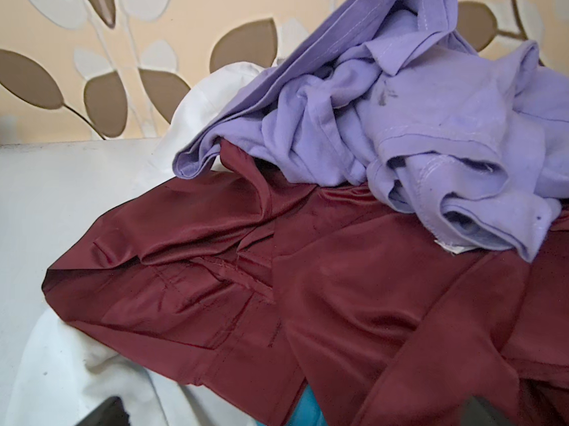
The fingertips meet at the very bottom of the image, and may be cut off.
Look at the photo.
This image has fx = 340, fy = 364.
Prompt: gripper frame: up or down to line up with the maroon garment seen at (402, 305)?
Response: down

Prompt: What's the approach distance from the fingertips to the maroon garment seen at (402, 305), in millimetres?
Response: around 78 millimeters

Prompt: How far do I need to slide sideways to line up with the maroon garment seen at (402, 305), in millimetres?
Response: right by 60 millimeters

